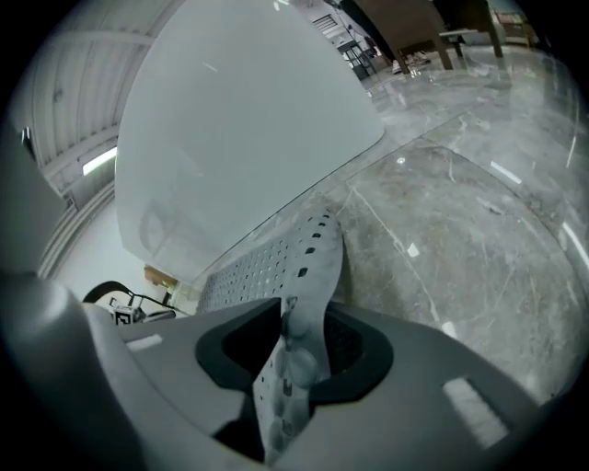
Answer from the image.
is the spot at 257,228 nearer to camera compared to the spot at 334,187 no
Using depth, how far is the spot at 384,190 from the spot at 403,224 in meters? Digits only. 0.075
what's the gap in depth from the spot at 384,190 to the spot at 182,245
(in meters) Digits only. 0.344
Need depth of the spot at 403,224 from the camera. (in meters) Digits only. 0.149
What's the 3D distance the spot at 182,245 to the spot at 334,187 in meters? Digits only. 0.684
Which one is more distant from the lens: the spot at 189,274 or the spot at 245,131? spot at 189,274
